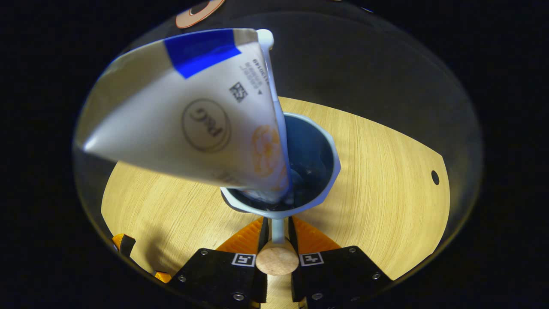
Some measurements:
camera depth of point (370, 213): 172 mm
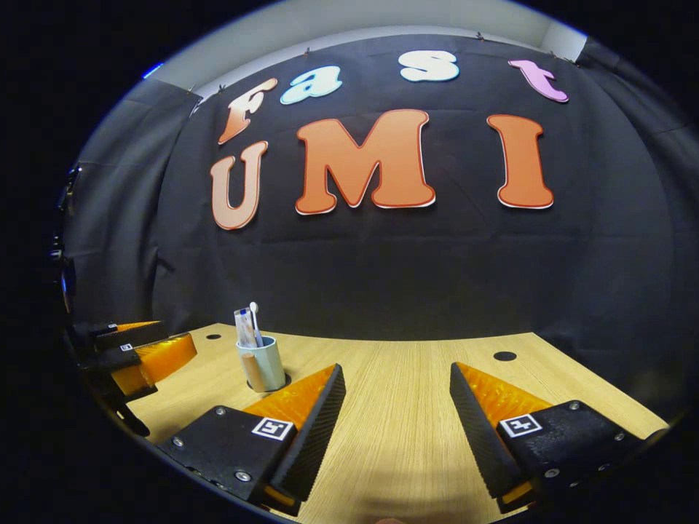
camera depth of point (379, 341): 554 mm
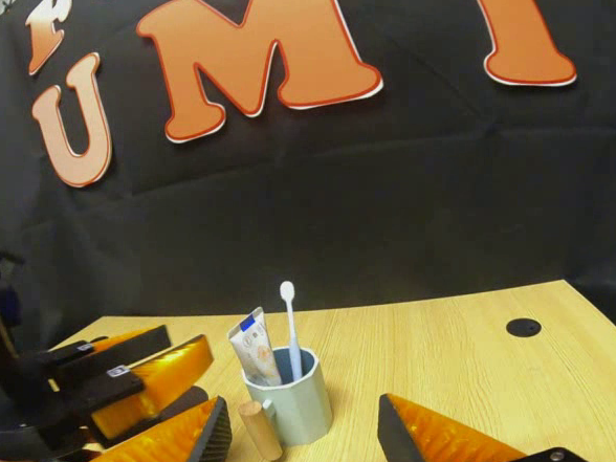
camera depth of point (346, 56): 424 mm
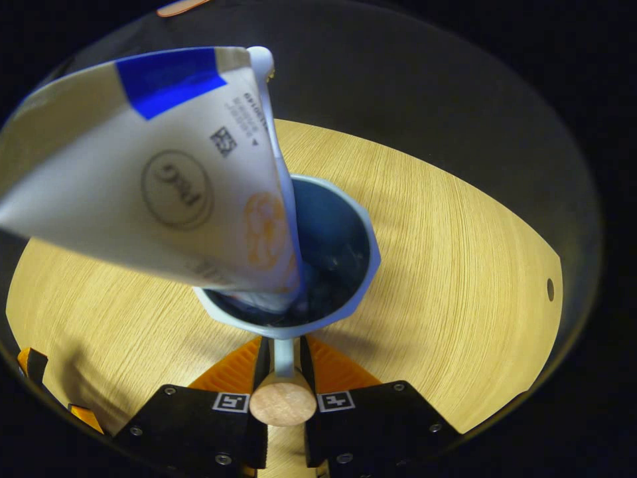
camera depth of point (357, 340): 181 mm
